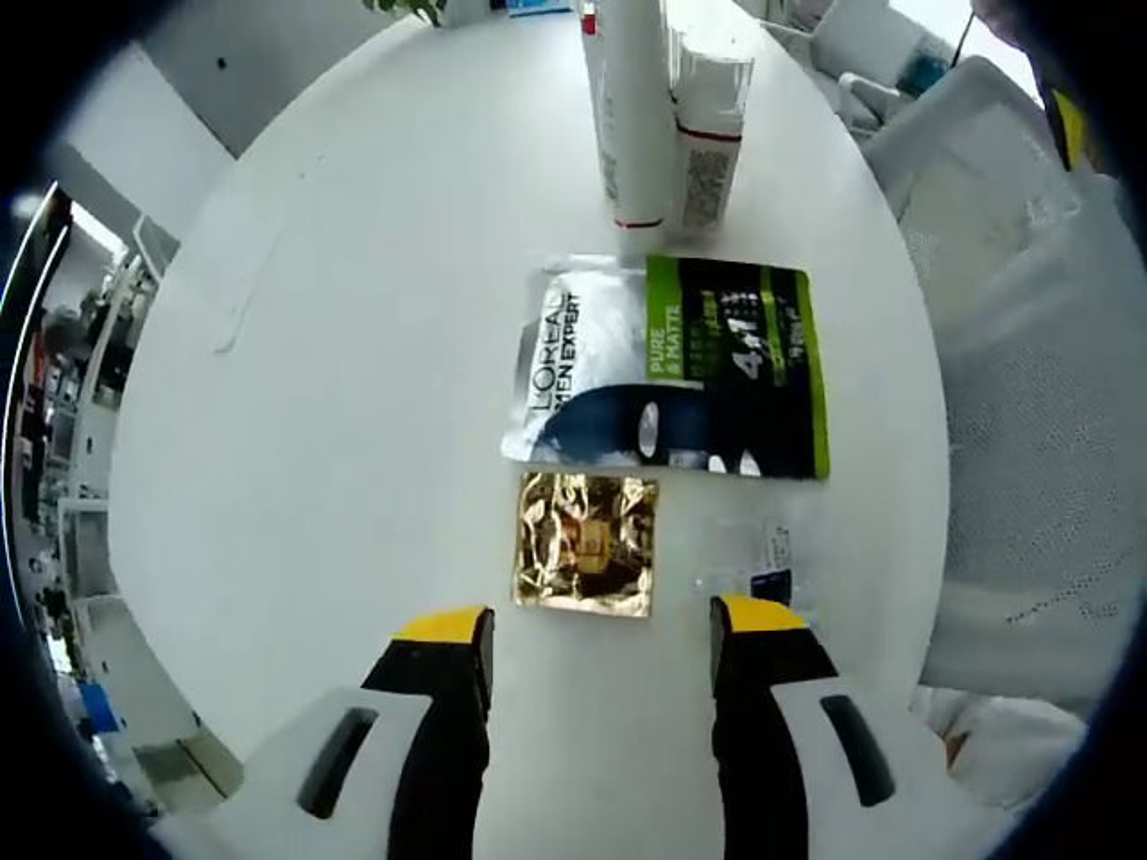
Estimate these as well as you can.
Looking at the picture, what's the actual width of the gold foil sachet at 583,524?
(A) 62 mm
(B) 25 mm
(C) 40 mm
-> A
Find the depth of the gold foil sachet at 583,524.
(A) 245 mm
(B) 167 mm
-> B
